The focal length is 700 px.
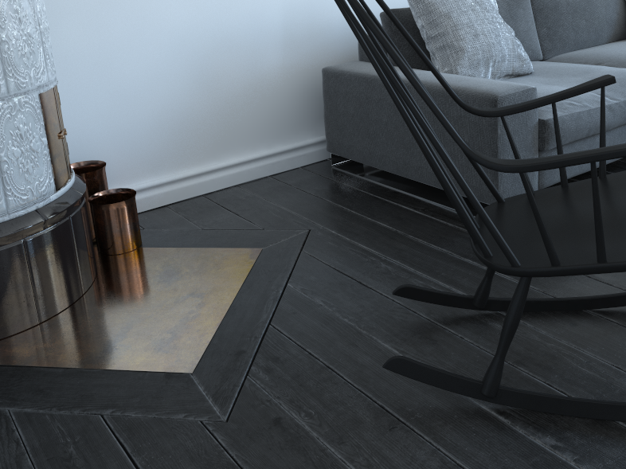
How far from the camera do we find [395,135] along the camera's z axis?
2.83 meters

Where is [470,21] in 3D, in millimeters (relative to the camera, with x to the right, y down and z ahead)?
(662, -886, 2856)

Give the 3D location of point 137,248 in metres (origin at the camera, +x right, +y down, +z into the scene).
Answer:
(-0.65, 0.05, 2.60)

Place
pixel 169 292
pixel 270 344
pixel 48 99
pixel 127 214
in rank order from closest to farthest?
pixel 270 344, pixel 48 99, pixel 169 292, pixel 127 214

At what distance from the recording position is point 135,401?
5.78 ft

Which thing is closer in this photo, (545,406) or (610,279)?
(545,406)

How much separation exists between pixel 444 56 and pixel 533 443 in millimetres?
1765

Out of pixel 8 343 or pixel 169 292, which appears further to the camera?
pixel 169 292

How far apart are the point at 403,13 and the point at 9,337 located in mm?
2029

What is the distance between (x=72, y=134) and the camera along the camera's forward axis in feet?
8.86

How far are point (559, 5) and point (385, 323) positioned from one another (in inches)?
93.1

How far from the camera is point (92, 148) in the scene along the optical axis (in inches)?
109

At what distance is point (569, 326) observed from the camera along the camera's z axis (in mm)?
1920

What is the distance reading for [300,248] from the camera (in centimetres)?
250

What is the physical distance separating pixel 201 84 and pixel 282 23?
483mm

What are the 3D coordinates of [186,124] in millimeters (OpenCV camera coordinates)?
(-542, -469, 2970)

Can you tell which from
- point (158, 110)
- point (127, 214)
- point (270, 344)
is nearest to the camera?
point (270, 344)

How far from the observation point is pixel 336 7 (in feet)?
10.6

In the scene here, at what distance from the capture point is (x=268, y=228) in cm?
269

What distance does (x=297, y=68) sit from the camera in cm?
321

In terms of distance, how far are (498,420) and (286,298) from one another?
77 centimetres

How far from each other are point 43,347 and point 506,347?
1.25 m

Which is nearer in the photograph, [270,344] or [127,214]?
[270,344]
